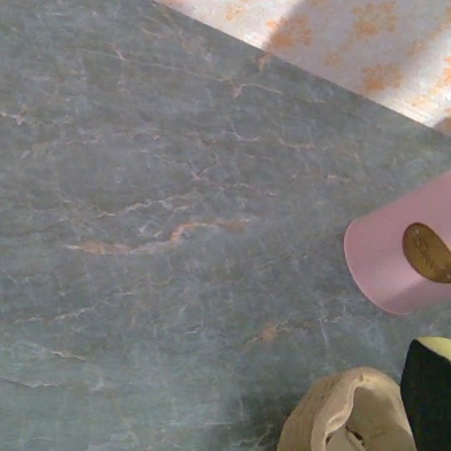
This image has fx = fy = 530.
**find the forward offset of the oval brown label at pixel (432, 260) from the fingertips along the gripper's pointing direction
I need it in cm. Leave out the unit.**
30

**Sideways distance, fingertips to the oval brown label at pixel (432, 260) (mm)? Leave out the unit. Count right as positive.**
232

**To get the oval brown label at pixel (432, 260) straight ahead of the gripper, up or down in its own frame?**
down

